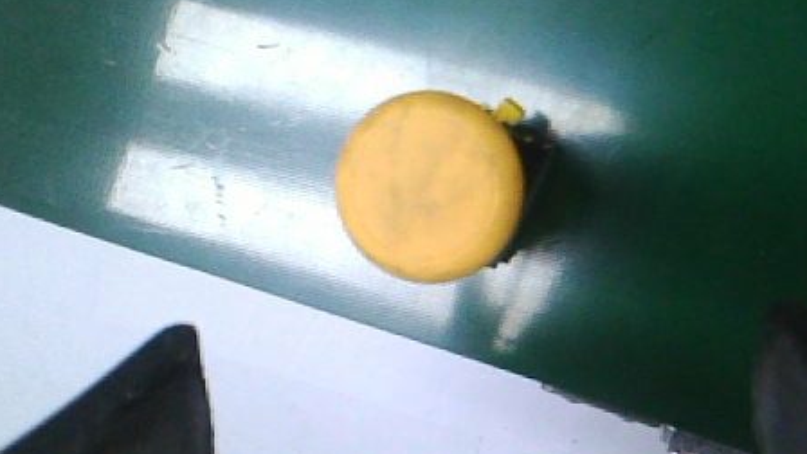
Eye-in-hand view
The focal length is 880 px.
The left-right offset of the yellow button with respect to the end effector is 0.010 m to the left.
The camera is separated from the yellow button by 0.156 m.
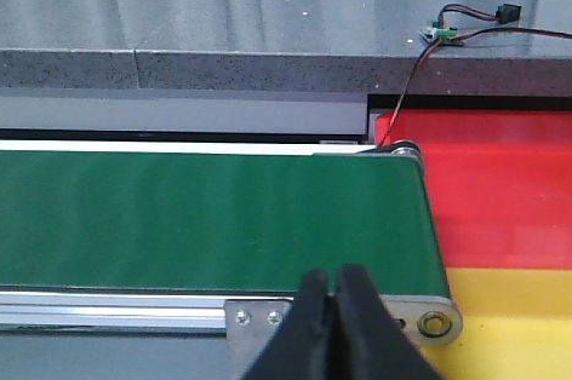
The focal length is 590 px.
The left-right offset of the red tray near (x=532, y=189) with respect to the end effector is 0.177 m to the right.
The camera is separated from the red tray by 0.520 m.
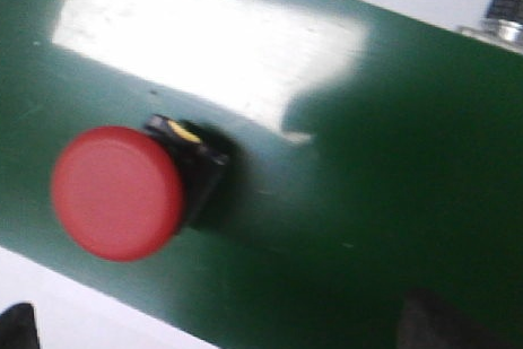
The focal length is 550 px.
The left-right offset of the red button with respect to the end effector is 0.028 m to the left.
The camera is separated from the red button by 0.146 m.
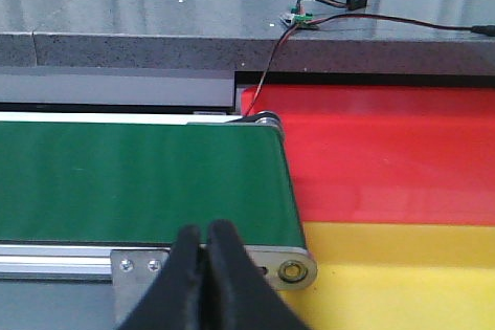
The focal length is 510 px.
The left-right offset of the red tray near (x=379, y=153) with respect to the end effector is 0.179 m to the right.
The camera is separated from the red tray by 0.520 m.
